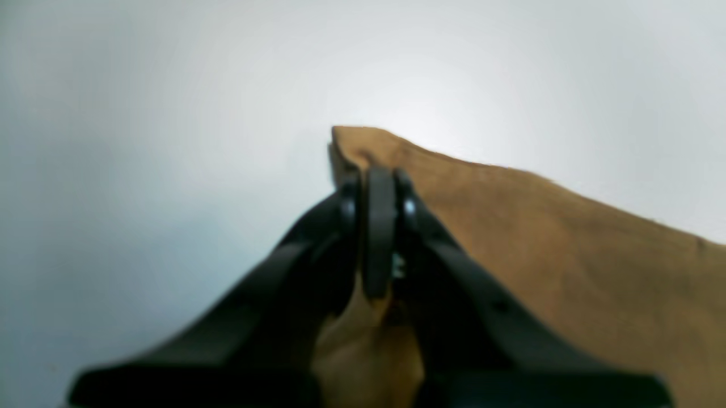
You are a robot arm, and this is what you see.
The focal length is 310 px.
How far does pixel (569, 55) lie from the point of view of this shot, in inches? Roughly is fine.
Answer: 5 inches.
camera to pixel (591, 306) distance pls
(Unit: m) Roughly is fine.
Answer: It's roughly 0.12 meters from the lens.
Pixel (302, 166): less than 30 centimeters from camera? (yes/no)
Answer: Yes
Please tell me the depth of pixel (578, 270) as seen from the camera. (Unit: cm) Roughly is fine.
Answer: 12 centimeters, roughly.
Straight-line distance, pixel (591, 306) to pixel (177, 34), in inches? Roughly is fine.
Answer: They're about 8 inches apart.
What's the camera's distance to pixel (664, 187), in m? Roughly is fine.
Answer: Roughly 0.13 meters.
